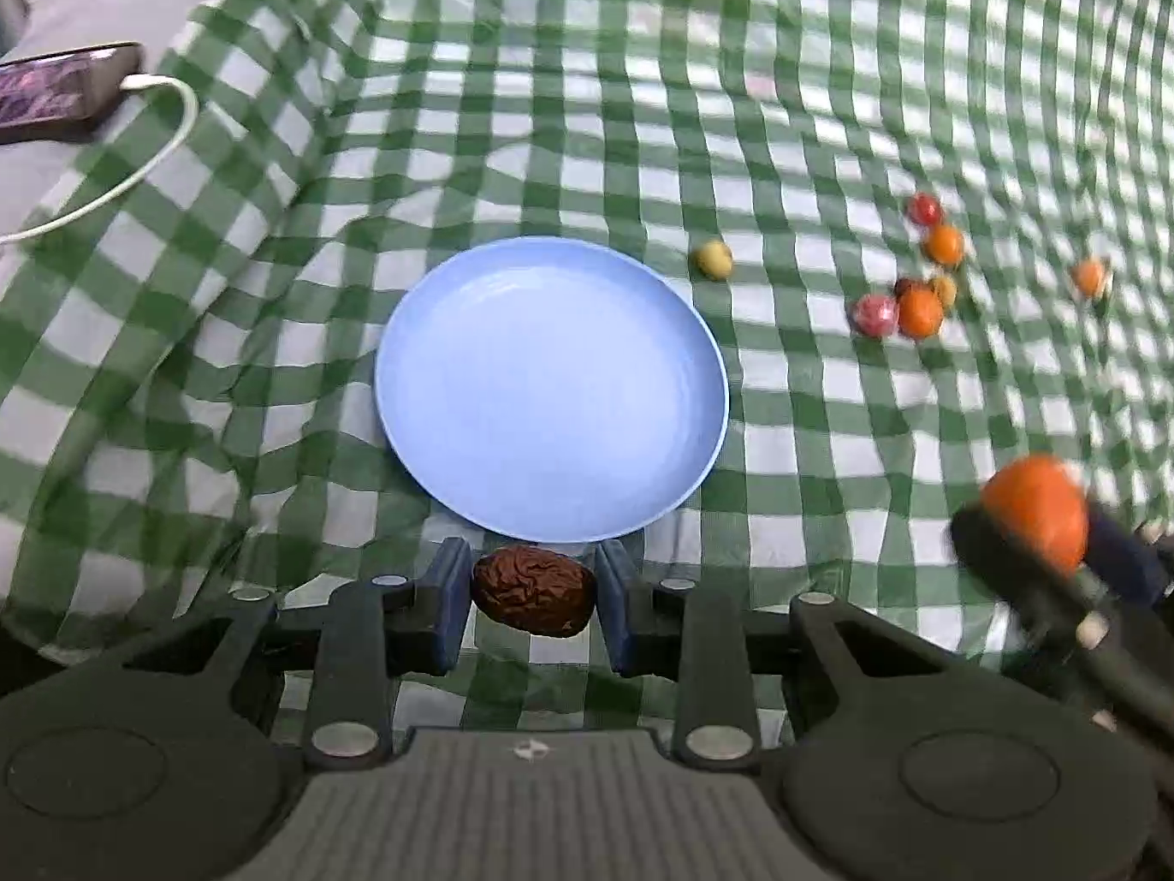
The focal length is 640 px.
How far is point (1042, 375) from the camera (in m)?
0.406
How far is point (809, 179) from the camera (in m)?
0.486
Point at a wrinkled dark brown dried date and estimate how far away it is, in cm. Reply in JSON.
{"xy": [534, 591], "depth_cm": 13.1}
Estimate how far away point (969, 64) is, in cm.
51.9
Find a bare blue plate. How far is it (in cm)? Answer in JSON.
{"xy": [553, 394], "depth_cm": 36.6}
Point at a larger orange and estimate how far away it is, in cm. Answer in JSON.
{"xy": [1033, 494], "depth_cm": 12.0}
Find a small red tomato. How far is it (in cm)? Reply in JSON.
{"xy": [876, 312], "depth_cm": 40.0}
